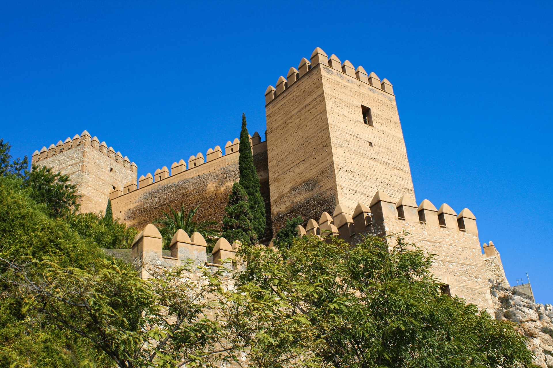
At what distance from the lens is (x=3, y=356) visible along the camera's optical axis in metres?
6.35

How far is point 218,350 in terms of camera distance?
7820 mm

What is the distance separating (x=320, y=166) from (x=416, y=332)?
11960 mm

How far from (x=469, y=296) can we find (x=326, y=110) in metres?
10.1

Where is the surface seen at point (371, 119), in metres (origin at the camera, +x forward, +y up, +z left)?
(21.27, 2.61, -3.81)

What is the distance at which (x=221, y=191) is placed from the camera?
80.8 ft

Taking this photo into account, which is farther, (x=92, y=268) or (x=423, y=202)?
(x=423, y=202)

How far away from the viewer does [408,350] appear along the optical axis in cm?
766

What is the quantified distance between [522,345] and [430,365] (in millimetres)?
2187

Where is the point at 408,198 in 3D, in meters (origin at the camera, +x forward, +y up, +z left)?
(11.98, -0.33, -2.99)

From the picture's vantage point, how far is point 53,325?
670 cm

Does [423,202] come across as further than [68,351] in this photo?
Yes

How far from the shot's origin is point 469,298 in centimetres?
1141

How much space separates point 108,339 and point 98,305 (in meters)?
0.42

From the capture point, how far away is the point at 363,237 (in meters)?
10.0

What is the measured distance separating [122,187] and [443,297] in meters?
23.7

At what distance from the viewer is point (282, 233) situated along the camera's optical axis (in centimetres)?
1847

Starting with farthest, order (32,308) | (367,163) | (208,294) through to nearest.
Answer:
(367,163)
(208,294)
(32,308)

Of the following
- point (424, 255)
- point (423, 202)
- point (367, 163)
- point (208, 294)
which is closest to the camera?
point (208, 294)

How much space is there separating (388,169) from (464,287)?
913 cm

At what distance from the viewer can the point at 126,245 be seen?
21.5 m

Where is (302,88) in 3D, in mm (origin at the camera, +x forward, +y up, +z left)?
(21562, 3876, -1050)

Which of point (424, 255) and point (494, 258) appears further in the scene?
point (494, 258)
